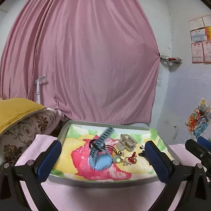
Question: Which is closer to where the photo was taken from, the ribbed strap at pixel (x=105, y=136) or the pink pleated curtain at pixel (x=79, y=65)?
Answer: the ribbed strap

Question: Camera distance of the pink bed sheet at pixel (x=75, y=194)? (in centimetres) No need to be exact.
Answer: 13 cm

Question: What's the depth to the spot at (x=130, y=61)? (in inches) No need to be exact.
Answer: 43 in

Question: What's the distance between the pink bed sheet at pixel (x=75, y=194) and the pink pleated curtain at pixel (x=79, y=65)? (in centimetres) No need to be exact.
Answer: 118 cm

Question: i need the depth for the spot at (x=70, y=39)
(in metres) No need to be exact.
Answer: 0.97 m

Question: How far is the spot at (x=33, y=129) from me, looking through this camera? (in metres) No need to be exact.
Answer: 0.51 m

